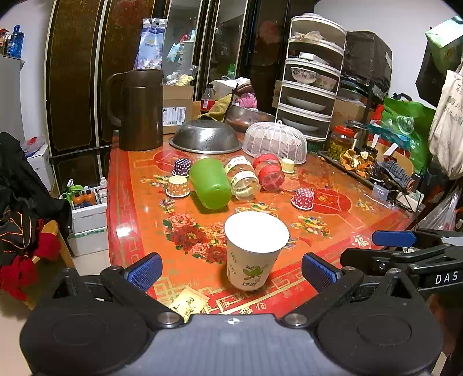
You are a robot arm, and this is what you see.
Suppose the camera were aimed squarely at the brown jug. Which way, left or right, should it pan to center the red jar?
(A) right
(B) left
A
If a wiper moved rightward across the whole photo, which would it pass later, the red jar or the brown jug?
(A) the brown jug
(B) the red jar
B
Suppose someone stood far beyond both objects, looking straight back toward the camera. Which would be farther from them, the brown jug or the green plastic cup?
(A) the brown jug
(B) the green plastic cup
B
